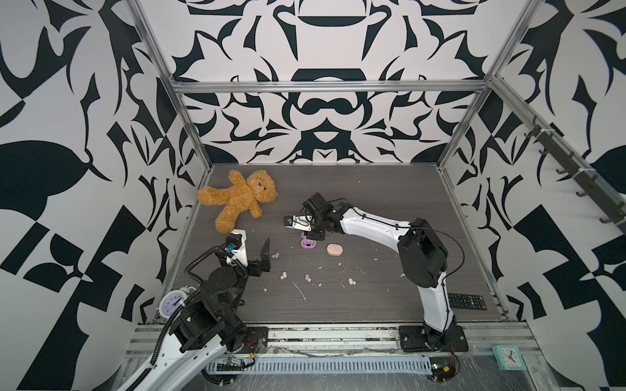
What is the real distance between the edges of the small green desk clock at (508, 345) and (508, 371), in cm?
6.6
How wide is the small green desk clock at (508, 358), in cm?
7.8
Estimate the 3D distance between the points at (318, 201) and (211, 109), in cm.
66.0
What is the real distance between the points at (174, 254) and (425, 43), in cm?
122.1
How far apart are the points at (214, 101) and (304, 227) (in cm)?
64.8
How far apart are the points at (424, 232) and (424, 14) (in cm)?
70.9
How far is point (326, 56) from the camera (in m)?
0.89
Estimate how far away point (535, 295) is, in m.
0.76
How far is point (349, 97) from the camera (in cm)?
101.5
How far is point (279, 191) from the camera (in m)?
1.12
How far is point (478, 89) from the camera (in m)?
0.97
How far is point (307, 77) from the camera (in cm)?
95.3
